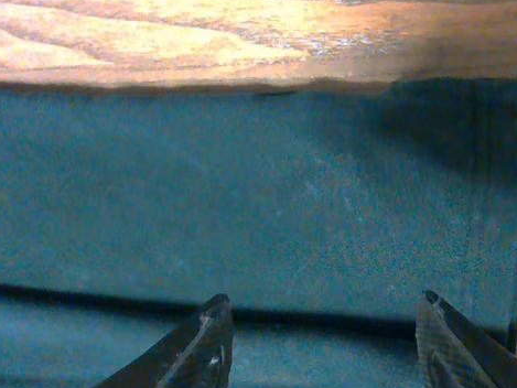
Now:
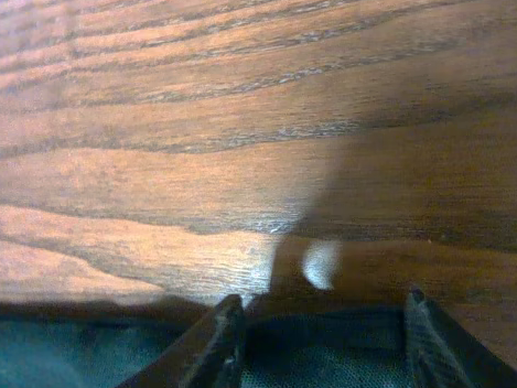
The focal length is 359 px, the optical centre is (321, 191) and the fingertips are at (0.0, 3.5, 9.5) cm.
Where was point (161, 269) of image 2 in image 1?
[310, 37]
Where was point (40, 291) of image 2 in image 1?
[190, 66]
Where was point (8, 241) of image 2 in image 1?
[161, 23]
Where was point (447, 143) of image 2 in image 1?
out of view
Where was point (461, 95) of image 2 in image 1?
out of view
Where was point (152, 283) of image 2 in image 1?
[301, 50]
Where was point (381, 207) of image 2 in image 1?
out of view
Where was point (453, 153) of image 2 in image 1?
out of view
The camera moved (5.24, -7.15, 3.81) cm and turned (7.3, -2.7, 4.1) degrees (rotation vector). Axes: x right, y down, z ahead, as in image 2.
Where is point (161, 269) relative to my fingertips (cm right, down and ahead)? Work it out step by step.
Same point in image 1: (310, 37)
Lens distortion: small
Corrected for the turn = (310, 37) rotated by (-7.3, 2.7, -4.1) degrees = (318, 89)
Parallax in y = 89 - 269 = -180 px
Pixels from centre = 89 - 191 = -102 px
Depth = (focal length * move down - pixels from centre * move ahead) / parallax = (359 * (-7.15) - (-102) * 3.81) / (-180) = (-2566.85 - (-388.62)) / (-180) = -2178.23 / (-180) = 12.1 cm
Right of the camera = (x - centre x) * depth / focal length = (161 - 321) * 12.1 / 359 = -5.4 cm
Down from the camera = (y - centre y) * depth / focal length = (269 - 191) * 12.1 / 359 = 2.6 cm
Offset = (right, down, depth) - fingertips = (-5.4, 2.6, 12.1) - (0.0, 3.5, 9.5) = (-5.4, -0.9, 2.6) cm
Between the fingers? no
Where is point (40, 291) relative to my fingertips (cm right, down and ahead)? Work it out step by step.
Same point in image 1: (190, 66)
Lens distortion: small
Corrected for the turn = (190, 66) rotated by (-7.3, 2.7, -4.1) degrees = (206, 125)
Parallax in x = 206 - 40 = 166 px
Pixels from centre = 206 - 321 = -115 px
Depth = (focal length * move right - pixels from centre * move ahead) / parallax = (359 * 5.24 - (-115) * 3.81) / 166 = (1881.16 - (-438.15)) / 166 = 2319.31 / 166 = 14.0 cm
Right of the camera ~ -11.1 cm
Down from the camera ~ 4.0 cm
Offset = (right, down, depth) - fingertips = (-11.1, 4.0, 14.0) - (0.0, 3.5, 9.5) = (-11.1, 0.5, 4.5) cm
Between the fingers? no
